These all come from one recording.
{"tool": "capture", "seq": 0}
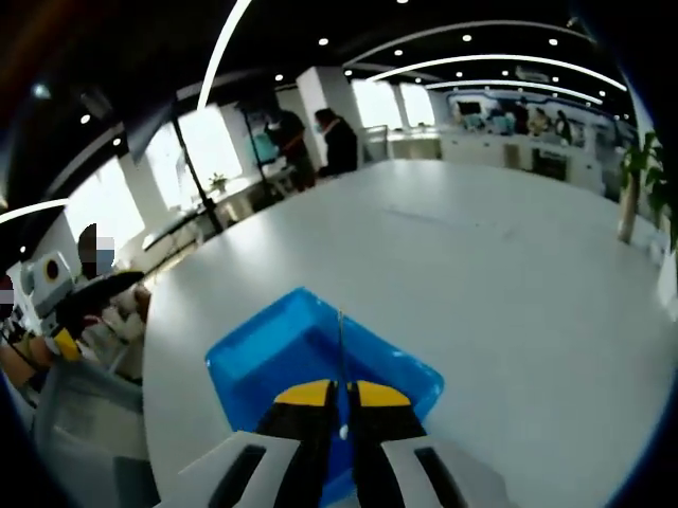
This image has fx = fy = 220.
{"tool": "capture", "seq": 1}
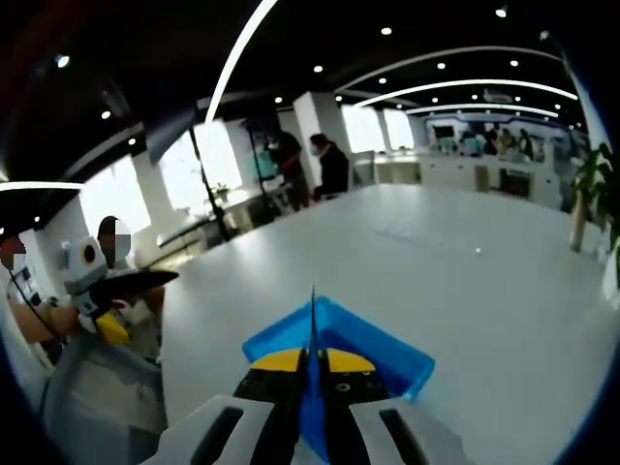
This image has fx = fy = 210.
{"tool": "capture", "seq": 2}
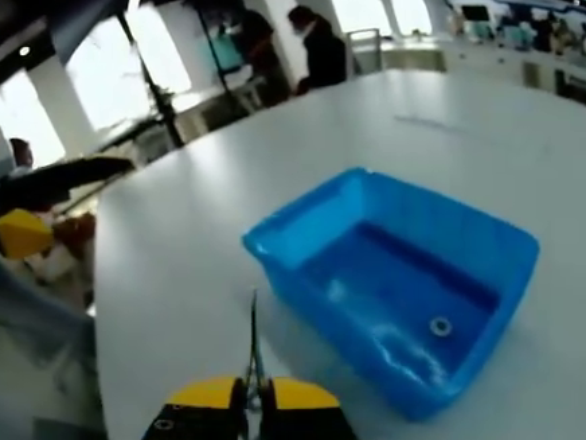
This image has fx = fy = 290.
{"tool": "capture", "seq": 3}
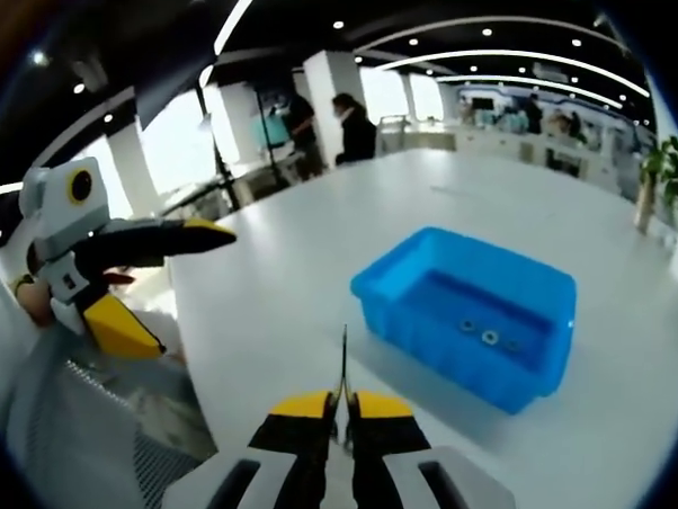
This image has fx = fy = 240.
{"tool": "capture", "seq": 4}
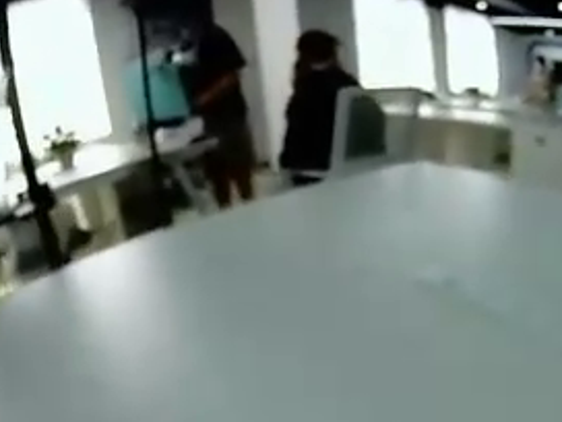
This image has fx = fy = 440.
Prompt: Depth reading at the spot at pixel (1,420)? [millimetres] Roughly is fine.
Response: Around 293 mm.

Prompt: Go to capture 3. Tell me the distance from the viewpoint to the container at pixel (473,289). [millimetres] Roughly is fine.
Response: Around 216 mm.

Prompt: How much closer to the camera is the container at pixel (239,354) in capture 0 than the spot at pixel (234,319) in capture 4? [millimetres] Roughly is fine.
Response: 222 mm.

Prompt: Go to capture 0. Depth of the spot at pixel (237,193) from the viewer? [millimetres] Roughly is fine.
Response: Around 1778 mm.

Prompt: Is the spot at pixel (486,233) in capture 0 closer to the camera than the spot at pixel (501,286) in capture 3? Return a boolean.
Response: False

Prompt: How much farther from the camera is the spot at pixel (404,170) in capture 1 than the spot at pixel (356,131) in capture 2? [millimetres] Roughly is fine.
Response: 2398 mm.

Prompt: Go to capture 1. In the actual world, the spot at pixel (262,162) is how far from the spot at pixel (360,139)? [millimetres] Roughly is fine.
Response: Around 3679 mm.

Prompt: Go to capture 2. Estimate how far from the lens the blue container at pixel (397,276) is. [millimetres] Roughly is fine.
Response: Around 201 mm.

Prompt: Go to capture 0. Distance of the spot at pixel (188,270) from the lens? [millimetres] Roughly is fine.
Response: Around 514 mm.

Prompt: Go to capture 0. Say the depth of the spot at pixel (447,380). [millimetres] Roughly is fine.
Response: Around 158 mm.

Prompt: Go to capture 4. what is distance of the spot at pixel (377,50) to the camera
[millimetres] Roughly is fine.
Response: Around 4737 mm.

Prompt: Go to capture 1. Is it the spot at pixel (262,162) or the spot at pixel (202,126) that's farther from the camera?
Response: The spot at pixel (202,126).

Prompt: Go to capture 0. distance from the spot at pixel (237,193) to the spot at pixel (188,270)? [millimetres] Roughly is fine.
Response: Around 1534 mm.

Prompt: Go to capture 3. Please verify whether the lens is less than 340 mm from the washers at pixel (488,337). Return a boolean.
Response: True

